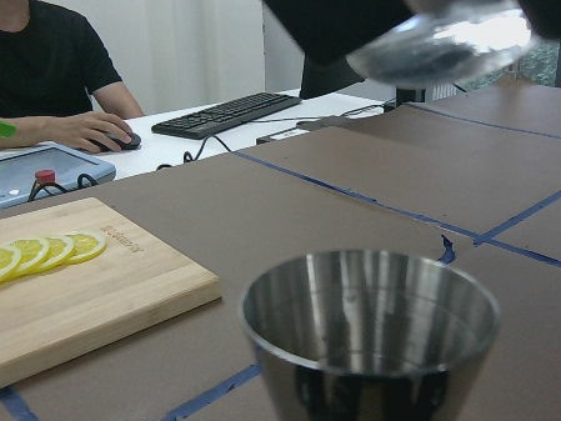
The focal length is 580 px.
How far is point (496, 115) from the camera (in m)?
1.034
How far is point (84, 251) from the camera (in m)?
0.482
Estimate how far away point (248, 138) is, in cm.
128.3
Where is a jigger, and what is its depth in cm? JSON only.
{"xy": [372, 340], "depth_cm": 15.8}
